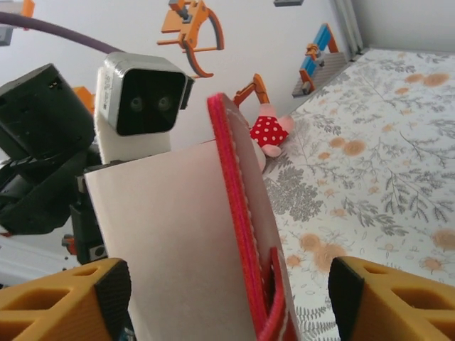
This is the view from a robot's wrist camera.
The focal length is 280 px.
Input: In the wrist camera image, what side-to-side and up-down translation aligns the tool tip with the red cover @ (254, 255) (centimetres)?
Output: right: 0.7 cm and up: 1.7 cm
